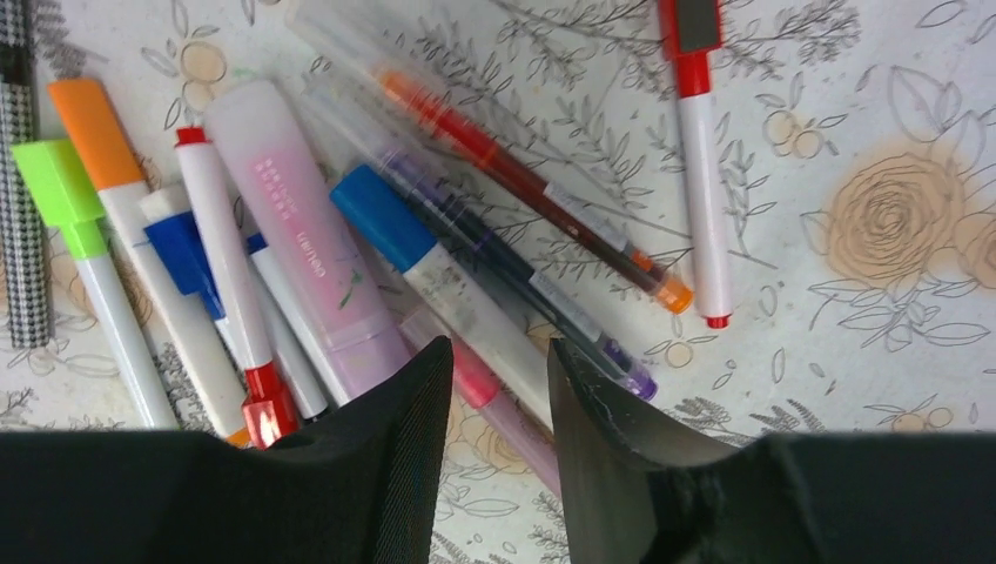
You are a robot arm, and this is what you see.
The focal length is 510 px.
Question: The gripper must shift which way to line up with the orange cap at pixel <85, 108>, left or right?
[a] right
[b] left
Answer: [b]

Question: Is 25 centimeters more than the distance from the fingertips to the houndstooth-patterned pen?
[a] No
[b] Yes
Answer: [b]

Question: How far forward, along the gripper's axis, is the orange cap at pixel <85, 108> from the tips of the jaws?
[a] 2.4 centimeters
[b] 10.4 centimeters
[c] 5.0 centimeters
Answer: [c]

